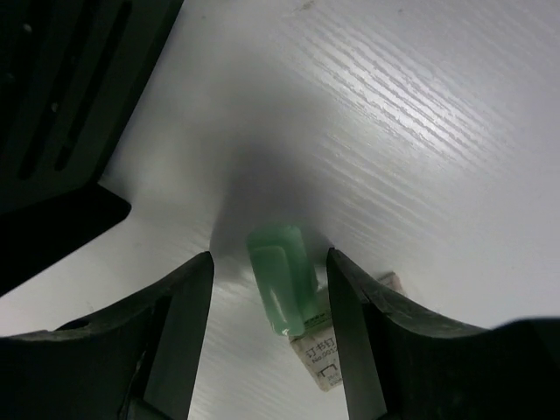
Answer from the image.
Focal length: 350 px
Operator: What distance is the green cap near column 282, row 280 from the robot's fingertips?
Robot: ~0.5 inches
